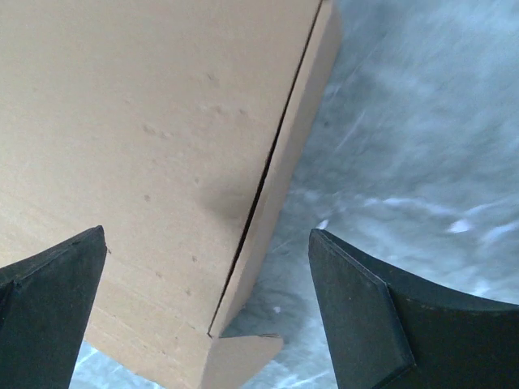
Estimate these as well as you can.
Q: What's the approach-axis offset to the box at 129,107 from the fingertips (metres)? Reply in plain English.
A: 0.082 meters in the pointing direction.
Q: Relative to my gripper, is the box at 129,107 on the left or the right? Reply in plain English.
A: I'd say left.
